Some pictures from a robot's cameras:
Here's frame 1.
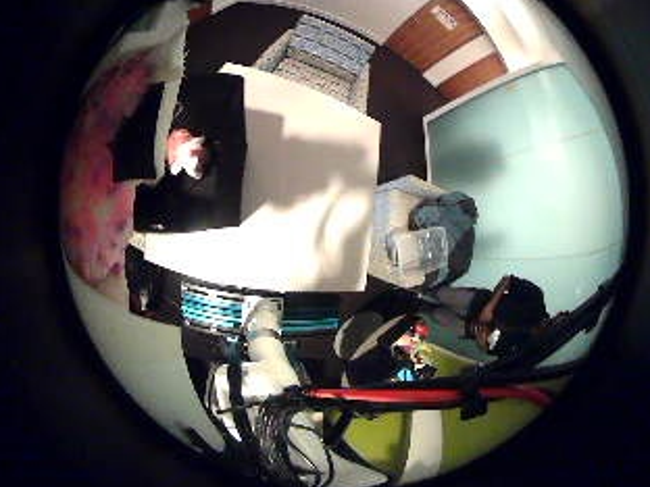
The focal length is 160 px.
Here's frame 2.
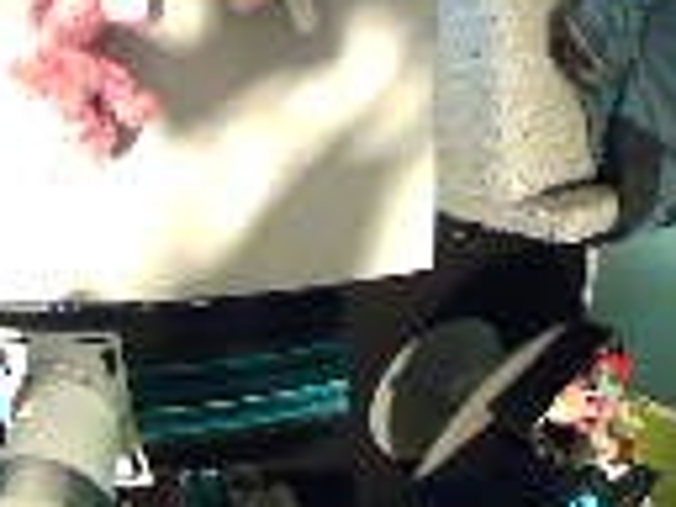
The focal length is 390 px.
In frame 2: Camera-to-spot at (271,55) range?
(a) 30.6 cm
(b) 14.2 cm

a

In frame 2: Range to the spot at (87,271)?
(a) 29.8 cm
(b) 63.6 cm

a

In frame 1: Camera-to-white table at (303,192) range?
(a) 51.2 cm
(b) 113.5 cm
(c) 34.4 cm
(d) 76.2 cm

a

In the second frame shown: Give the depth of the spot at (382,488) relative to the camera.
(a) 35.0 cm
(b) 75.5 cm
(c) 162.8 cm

c

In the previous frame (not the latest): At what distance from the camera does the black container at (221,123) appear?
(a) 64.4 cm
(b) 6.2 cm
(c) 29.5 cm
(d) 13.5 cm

c

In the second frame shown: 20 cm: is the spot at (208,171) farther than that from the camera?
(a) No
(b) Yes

b

